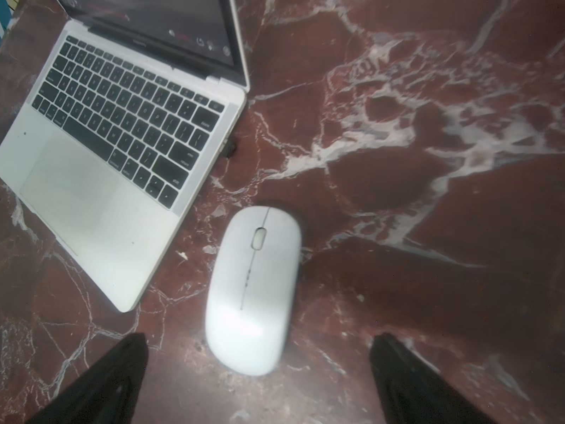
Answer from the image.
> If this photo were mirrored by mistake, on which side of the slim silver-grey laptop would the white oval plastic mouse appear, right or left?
left
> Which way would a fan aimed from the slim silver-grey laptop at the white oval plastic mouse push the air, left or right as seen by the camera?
right
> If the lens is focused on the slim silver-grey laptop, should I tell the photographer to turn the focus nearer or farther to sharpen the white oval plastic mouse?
nearer
